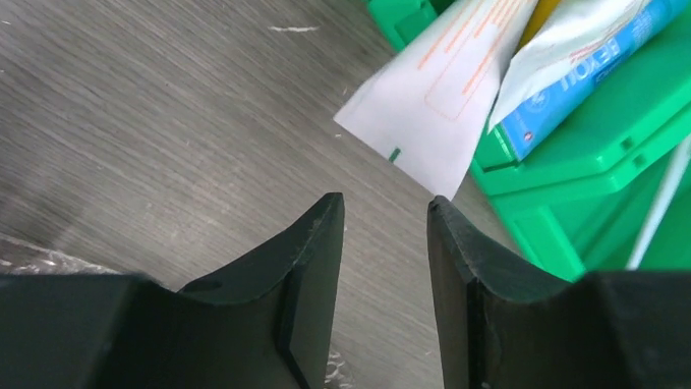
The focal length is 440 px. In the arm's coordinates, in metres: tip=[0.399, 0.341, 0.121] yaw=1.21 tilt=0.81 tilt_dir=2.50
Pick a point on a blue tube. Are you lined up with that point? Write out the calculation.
Blue tube: pixel (530, 123)
Where the gripper would land, going straight down: (334, 164)
Offset right in the picture ≈ 0.094 m
Offset up in the picture ≈ 0.023 m
Picture right, in the arm's axes = (cos(yaw), sin(yaw)) = (cos(1.21), sin(1.21)) = (0.353, 0.936)
Picture up, in the arm's axes = (-sin(yaw), cos(yaw)) = (-0.936, 0.353)
Move = offset right · picture right + offset up · picture up = 0.094 · (0.353, 0.936) + 0.023 · (-0.936, 0.353) = (0.012, 0.096) m
Target = tip + move = (0.399, 0.341) + (0.012, 0.096) = (0.411, 0.437) m
Distance to move = √(0.012² + 0.096²) = 0.097 m
Lined up (within 0.02 m)? 0.097 ≥ 0.02, so no
